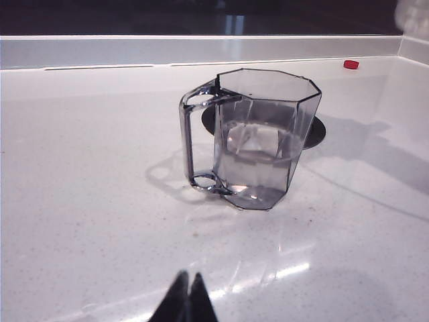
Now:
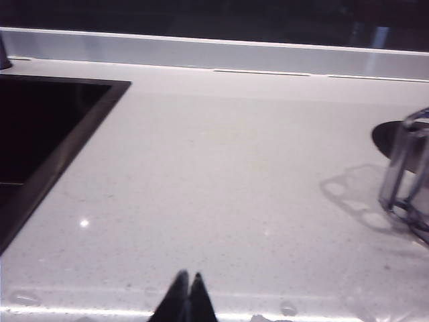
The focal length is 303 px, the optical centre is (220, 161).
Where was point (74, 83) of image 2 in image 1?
out of view
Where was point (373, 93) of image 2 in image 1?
[209, 78]
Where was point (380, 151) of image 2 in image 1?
[207, 130]
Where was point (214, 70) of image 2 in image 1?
[46, 69]
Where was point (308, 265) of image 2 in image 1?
[118, 254]
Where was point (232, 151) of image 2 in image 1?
[52, 155]
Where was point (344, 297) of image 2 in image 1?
[149, 275]
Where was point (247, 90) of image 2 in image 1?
[81, 87]
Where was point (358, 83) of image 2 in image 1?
[198, 69]
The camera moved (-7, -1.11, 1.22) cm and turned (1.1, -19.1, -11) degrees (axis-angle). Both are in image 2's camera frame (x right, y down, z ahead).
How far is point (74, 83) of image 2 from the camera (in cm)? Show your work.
Same point in image 1: out of view, so can't triangulate
Depth by eye ≈ 50.1 cm
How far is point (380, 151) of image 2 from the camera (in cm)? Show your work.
Same point in image 1: (207, 130)
Lens distortion: small
Corrected for the turn = (207, 130) rotated by (-1.1, 19.1, 11) degrees = (316, 143)
Disparity in x = 316 − 380 = -64 px
Pixels from centre = 316 − 220 = 96 px
Depth = (focal length × move right − pixels from centre × move ahead) ÷ disparity = (303 × (-7) − 96 × 1.22) ÷ (-64) = (-2121 − 117.12) ÷ (-64) = -2238.12 ÷ (-64) = 35.0 cm
